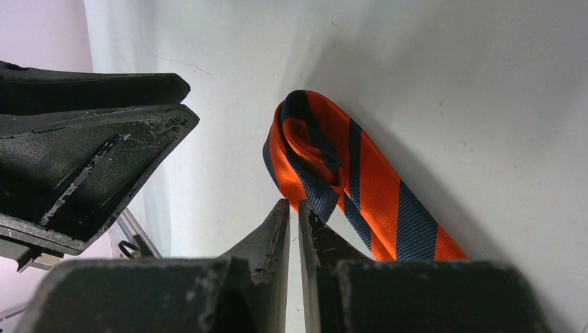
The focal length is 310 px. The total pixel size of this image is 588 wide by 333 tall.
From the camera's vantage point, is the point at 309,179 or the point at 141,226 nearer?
the point at 309,179

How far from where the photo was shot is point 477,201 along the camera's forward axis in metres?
0.132

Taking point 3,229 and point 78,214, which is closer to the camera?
point 3,229

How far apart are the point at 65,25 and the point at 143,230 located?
37.3cm

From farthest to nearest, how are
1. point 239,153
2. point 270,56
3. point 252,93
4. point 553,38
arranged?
point 239,153 → point 252,93 → point 270,56 → point 553,38

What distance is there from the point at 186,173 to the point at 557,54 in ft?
1.067

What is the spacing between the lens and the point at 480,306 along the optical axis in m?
0.031

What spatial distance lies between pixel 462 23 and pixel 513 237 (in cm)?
8.9

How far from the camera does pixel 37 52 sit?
510 mm

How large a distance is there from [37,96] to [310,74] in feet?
0.467

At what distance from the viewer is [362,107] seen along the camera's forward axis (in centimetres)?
16.3

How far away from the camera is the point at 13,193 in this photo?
0.427 ft

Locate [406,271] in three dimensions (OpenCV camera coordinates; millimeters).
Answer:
(12, 12, 34)

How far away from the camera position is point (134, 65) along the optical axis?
394mm

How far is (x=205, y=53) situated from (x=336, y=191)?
7.30 inches

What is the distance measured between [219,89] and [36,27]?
1.495 feet

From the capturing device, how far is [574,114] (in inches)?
4.08

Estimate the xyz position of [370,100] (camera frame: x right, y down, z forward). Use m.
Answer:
(0.039, -0.034, 0.159)

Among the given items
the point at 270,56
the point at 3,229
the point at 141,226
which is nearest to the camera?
the point at 3,229

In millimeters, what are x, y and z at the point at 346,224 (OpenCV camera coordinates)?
(32, 35, 188)

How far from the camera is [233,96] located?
248mm

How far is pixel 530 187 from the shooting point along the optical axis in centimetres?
11.7

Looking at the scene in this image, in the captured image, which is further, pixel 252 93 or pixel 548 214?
pixel 252 93
